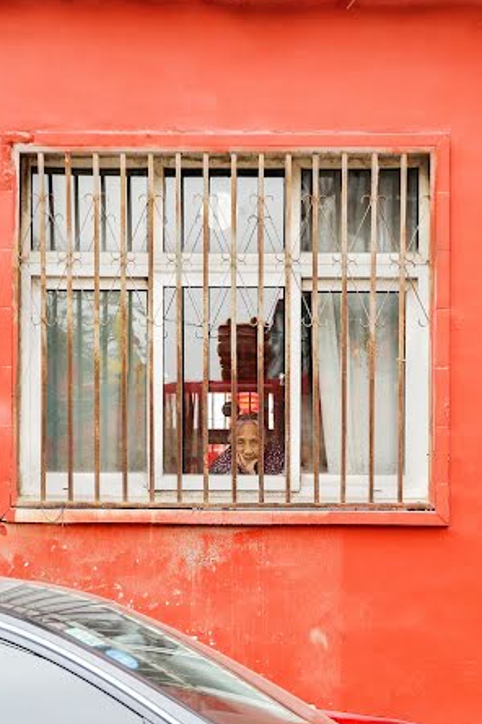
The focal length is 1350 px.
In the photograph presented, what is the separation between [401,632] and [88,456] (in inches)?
68.2

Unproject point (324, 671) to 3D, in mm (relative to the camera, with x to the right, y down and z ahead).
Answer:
(395, 1458, 6355)

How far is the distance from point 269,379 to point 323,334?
35 centimetres

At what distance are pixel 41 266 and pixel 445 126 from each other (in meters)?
2.05

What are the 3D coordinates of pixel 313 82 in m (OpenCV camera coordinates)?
(0.35, -1.34, 6.43)

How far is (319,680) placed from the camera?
250 inches

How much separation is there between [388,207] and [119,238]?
52.1 inches

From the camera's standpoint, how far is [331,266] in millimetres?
6551

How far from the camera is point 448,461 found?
6.37m

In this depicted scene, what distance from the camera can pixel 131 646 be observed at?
11.1 feet

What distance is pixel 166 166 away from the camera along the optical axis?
21.5 ft

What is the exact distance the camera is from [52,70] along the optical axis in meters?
6.45

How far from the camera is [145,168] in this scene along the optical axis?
6.56 metres

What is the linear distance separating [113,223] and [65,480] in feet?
4.21

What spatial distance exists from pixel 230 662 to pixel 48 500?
2786 mm

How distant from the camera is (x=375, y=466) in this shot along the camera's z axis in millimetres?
6600

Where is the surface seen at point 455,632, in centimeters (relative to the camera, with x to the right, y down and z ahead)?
(101, 127, 635)

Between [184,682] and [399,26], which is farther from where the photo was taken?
[399,26]

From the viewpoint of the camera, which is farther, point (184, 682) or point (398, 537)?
point (398, 537)

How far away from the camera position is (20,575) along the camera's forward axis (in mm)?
6402

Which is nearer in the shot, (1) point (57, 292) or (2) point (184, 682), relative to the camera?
(2) point (184, 682)
